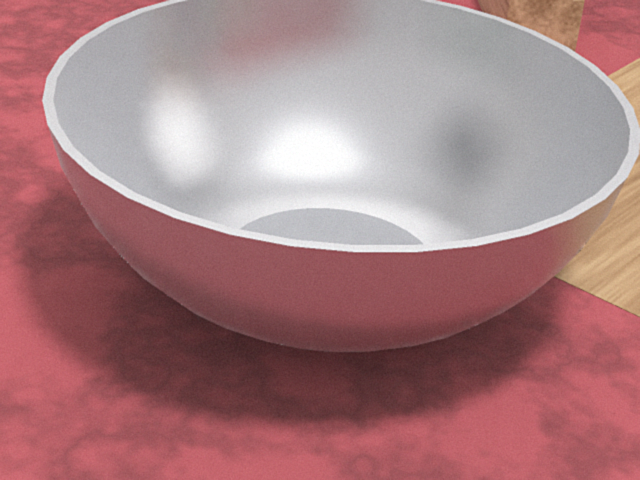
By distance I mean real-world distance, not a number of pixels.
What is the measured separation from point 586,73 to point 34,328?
191 millimetres

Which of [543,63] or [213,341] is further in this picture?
[543,63]

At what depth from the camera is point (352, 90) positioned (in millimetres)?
451

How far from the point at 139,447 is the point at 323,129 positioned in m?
0.16

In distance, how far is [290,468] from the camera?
32.9cm

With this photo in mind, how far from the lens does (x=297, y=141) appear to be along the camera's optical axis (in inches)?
17.63

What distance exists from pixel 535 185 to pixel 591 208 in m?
0.09

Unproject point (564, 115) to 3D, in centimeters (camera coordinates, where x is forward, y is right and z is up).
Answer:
(40.9, 8.0, 4.1)

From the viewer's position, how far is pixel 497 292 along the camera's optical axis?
0.33m

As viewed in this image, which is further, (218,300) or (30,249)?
(30,249)

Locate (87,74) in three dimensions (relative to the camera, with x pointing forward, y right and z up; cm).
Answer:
(39.3, -7.3, 5.2)

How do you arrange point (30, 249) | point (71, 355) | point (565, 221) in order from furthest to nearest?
1. point (30, 249)
2. point (71, 355)
3. point (565, 221)

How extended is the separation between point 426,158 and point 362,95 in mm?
34

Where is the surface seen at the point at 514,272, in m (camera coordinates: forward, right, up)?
(0.320, 0.050, -0.008)

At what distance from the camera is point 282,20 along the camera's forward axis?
0.45 m

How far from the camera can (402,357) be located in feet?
1.22

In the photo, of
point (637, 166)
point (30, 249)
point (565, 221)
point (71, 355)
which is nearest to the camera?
point (565, 221)

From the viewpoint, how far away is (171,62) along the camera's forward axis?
0.43m

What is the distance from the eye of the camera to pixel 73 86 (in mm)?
383

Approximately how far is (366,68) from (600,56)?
17.0 cm

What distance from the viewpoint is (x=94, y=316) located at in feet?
1.25

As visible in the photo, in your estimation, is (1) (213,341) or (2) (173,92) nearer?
(1) (213,341)

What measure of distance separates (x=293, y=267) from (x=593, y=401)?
0.362ft
